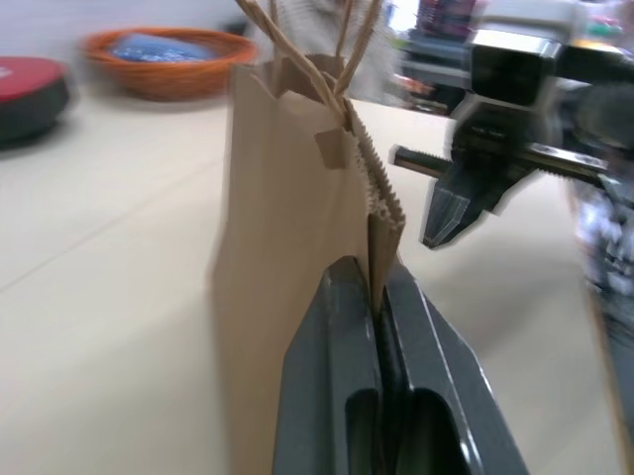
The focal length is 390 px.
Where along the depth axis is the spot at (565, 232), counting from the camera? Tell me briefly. I'd say 41.9 cm.
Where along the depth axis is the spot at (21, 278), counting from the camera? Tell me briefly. I'd say 30.1 cm.
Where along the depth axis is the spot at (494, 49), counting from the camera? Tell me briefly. I'd say 18.9 cm.
